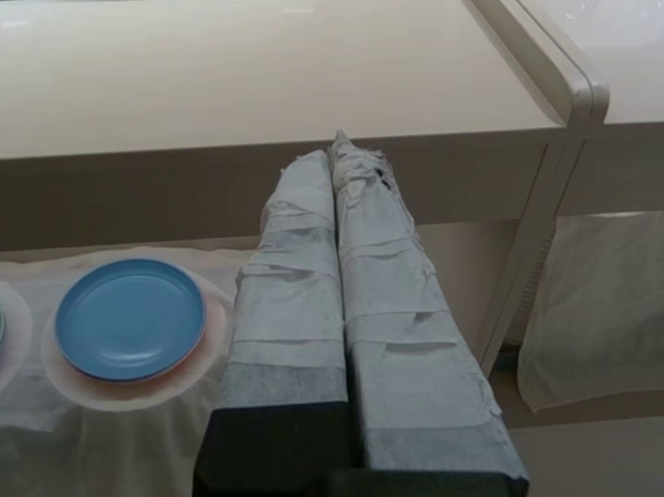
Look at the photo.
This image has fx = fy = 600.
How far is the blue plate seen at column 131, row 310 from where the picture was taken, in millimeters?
Around 814 millimeters.
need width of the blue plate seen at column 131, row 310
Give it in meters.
Around 0.193 meters, I'd say.
